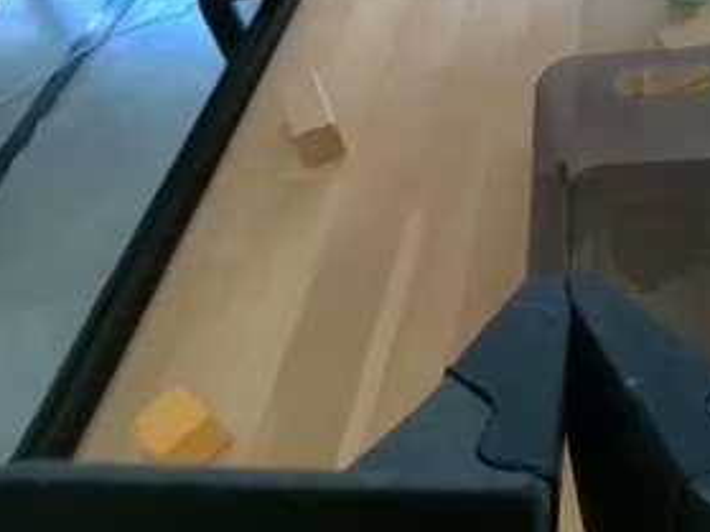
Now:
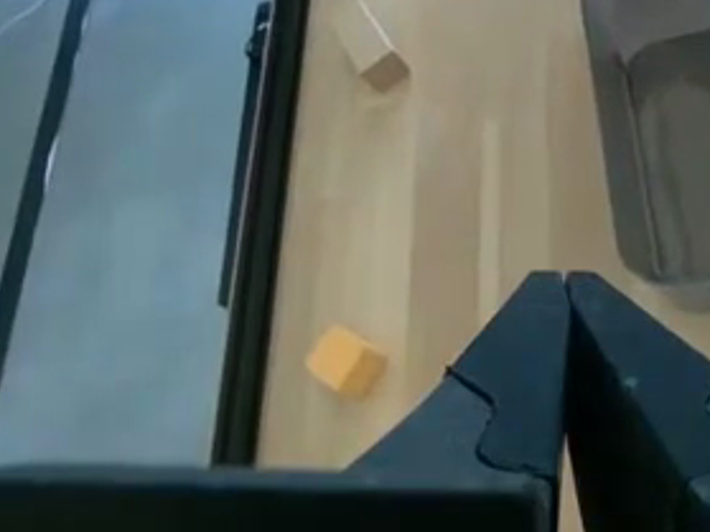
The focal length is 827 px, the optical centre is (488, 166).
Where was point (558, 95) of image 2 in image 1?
[494, 199]
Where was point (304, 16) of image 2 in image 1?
[252, 87]
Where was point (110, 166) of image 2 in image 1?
[11, 270]
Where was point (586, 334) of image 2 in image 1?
on the gripper
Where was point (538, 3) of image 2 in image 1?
[492, 113]
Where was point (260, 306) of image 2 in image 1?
[104, 357]
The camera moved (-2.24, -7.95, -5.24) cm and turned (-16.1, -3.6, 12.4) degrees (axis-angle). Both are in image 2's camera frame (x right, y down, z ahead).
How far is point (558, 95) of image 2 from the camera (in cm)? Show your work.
Same point in image 1: (494, 199)
Lens distortion: small
Corrected for the turn = (494, 199) rotated by (16.1, 3.6, -12.4) degrees = (528, -44)
Disparity in y = -44 - 95 = -139 px
Pixels from centre = -44 - 166 = -210 px
Depth = (focal length × move down - pixels from centre × move ahead) / disparity = (827 × (-7.95) - (-210) × (-5.24)) / (-139) = (-6574.65 - 1100.4) / (-139) = -7675.05 / (-139) = 55.2 cm
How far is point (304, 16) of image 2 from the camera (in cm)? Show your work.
Same point in image 1: (252, 87)
Lens distortion: small
Corrected for the turn = (252, 87) rotated by (16.1, 3.6, -12.4) degrees = (257, -104)
Disparity in y = -104 - 16 = -120 px
Pixels from centre = -104 - 166 = -270 px
Depth = (focal length × move down - pixels from centre × move ahead) / disparity = (827 × (-7.95) - (-270) × (-5.24)) / (-120) = (-6574.65 - 1414.8) / (-120) = -7989.45 / (-120) = 66.6 cm
